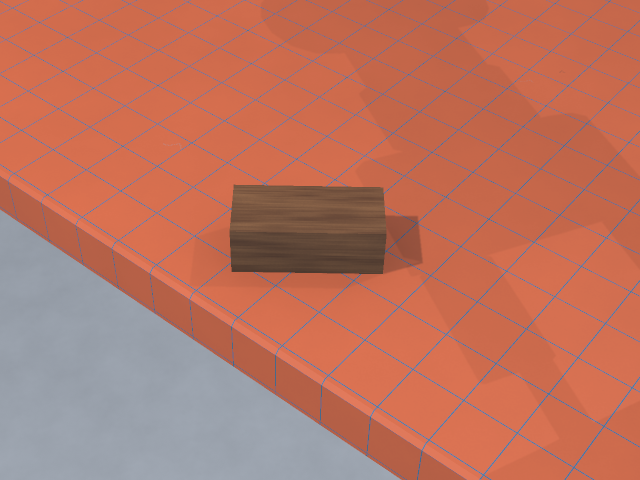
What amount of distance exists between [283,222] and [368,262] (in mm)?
41

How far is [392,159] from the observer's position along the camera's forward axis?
0.495 meters

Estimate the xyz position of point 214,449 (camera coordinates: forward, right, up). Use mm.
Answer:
(1256, -131, -260)

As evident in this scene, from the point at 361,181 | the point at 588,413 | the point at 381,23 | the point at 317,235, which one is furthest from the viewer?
the point at 381,23

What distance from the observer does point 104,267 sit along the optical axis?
463 mm

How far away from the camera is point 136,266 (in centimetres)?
44.2

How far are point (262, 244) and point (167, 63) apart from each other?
16.9 centimetres

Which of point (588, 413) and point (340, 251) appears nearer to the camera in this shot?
point (588, 413)

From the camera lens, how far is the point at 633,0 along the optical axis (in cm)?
61.1

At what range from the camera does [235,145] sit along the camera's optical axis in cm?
50.0

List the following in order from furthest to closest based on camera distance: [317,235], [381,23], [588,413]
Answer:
[381,23] > [317,235] > [588,413]

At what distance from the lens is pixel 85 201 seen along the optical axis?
0.467m

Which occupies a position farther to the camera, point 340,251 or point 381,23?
point 381,23

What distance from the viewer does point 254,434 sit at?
1.274 meters

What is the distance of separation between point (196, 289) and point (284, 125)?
120mm

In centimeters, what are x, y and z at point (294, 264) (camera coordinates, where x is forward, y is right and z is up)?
(43.4, -1.1, -1.1)

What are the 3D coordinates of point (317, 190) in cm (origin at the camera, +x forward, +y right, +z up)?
(44.1, -0.1, 2.2)

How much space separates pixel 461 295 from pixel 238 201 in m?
0.103

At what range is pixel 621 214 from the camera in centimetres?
47.0

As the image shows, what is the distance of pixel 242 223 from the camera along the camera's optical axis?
424 millimetres

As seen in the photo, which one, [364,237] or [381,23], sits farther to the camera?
[381,23]

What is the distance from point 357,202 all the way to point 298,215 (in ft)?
0.088

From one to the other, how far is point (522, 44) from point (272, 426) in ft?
2.658
